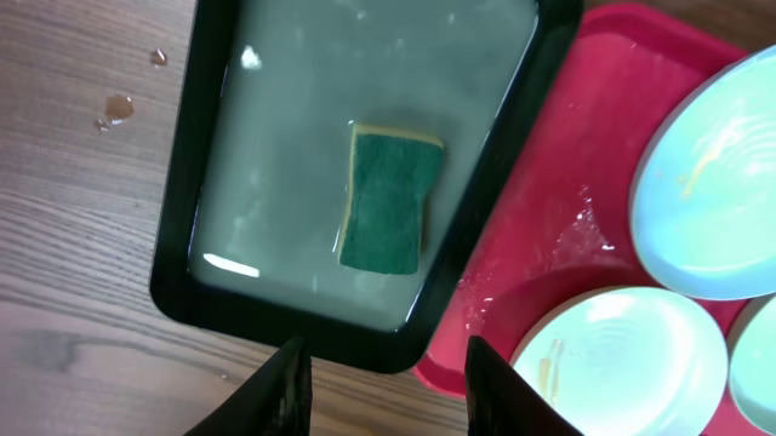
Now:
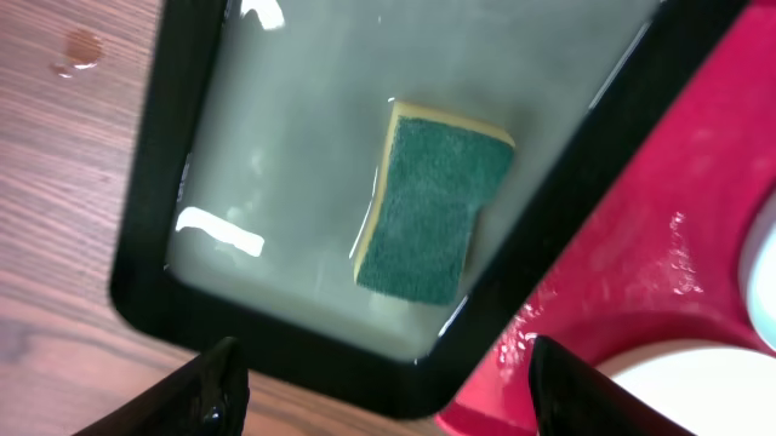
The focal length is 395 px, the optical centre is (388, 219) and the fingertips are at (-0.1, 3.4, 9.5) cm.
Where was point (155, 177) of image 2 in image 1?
[181, 196]
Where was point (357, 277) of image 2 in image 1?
[339, 260]
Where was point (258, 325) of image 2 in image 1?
[266, 312]
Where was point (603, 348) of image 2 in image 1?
[545, 301]
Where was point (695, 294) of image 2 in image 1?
[608, 250]
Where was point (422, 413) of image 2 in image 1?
[403, 368]
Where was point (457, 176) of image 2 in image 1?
[403, 173]
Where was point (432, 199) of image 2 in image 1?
[387, 192]
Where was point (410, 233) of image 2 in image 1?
[375, 220]
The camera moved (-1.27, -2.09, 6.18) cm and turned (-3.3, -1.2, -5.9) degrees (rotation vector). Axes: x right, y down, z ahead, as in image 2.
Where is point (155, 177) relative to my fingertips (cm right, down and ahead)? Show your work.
Match in image 1: (181, 196)
Lens distortion: small
Without the rotation = (181, 196) rotated by (3.3, 1.2, 5.9) degrees = (195, 153)
Disparity in x = 195 - 155 = 40 px
Pixels from centre = 195 - 388 = -193 px
Depth = (focal length * move right - pixels from centre * move ahead) / disparity = (395 * (-1.27) - (-193) * 6.18) / 40 = (-501.65 - (-1192.74)) / 40 = 691.09 / 40 = 17.3 cm
Right of the camera = (x - centre x) * depth / focal length = (155 - 388) * 17.3 / 395 = -10.2 cm
Down from the camera = (y - centre y) * depth / focal length = (177 - 219) * 17.3 / 395 = -1.8 cm
Offset = (right, down, depth) - fingertips = (-10.2, -1.8, 17.3) - (-0.1, 3.4, 9.5) = (-10.1, -5.2, 7.8) cm
If I closed now, would that point be between the fingertips? no
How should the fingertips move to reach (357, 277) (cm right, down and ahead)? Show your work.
Match in image 1: (339, 260)
Lens distortion: small
Without the rotation = (339, 260) rotated by (3.3, 1.2, 5.9) degrees = (345, 232)
Disparity in y = 232 - 277 = -45 px
Pixels from centre = 232 - 219 = 13 px
Depth = (focal length * move down - pixels from centre * move ahead) / disparity = (395 * (-2.09) - 13 * 6.18) / (-45) = (-825.55 - 80.34) / (-45) = -905.89 / (-45) = 20.1 cm
Right of the camera = (x - centre x) * depth / focal length = (357 - 388) * 20.1 / 395 = -1.6 cm
Down from the camera = (y - centre y) * depth / focal length = (277 - 219) * 20.1 / 395 = 3.0 cm
Offset = (right, down, depth) - fingertips = (-1.6, 3.0, 20.1) - (-0.1, 3.4, 9.5) = (-1.5, -0.4, 10.6) cm
If I closed now, would that point be between the fingertips? no
